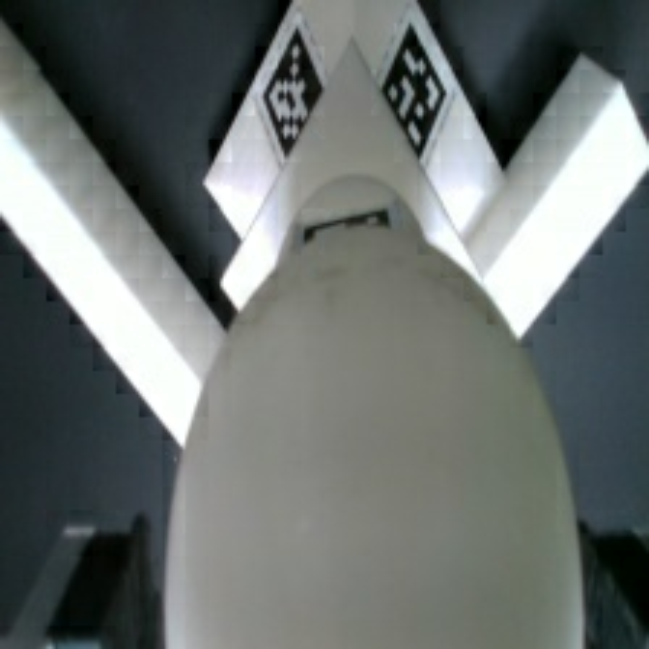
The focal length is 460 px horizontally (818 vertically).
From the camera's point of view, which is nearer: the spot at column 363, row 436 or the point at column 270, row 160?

spot at column 363, row 436

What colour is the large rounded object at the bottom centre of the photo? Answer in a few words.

Pale greyish white

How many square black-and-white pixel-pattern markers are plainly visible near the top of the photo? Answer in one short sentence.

There are two markers near the top.

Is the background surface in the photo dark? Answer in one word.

Yes

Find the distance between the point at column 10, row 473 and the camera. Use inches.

9.6

